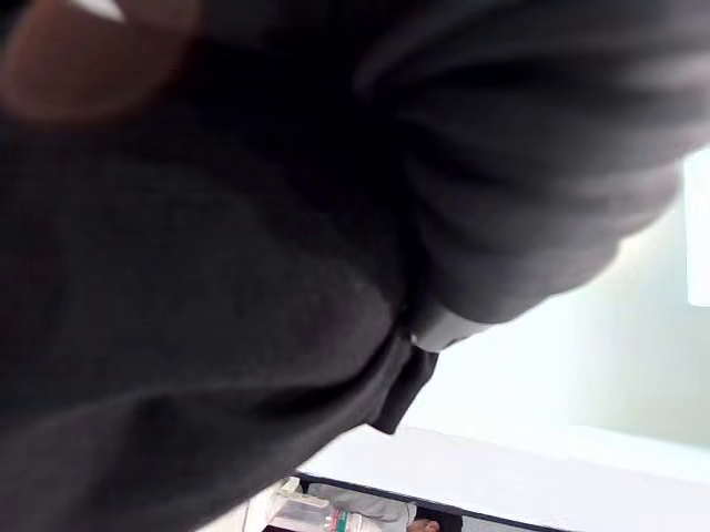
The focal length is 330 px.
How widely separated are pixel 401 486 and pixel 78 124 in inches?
18.91

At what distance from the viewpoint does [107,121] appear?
0.086 metres

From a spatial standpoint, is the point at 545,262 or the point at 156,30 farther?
the point at 156,30

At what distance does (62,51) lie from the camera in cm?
8.1

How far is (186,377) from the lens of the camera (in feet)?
0.192

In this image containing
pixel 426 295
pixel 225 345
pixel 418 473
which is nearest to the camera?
pixel 225 345

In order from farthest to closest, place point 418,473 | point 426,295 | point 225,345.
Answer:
point 418,473 > point 426,295 > point 225,345

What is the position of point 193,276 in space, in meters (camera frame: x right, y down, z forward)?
(-0.031, 0.000, 0.060)

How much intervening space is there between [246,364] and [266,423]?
0.055 ft

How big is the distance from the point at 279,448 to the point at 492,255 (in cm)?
6.1

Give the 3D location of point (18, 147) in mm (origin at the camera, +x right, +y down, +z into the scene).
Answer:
(-80, -30, 75)

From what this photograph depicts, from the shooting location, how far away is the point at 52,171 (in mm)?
72

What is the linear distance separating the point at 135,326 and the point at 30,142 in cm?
6.1

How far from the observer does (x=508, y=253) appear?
0.209 feet

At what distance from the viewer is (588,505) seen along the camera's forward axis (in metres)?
0.416

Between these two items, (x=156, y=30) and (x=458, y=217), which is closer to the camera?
(x=458, y=217)

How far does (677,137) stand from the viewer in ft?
0.144

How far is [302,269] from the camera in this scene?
6.8 centimetres

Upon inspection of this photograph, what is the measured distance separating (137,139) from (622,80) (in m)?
0.105

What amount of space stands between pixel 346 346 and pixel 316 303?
0.044ft

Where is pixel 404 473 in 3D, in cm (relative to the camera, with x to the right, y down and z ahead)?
(5.2, 25.4, 43.5)

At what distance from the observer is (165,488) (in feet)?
0.208
